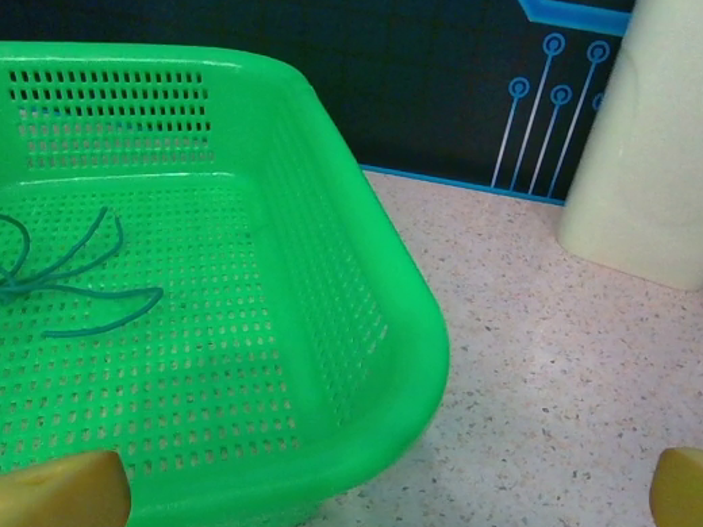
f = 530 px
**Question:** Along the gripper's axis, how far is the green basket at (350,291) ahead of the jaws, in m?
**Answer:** 0.144

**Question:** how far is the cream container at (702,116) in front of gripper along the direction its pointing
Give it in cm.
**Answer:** 26.6

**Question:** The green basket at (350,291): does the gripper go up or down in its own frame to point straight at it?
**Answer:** down

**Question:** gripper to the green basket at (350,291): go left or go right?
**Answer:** left

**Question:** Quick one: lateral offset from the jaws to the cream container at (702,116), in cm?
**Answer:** right by 19.5

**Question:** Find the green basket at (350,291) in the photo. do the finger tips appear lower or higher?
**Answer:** lower

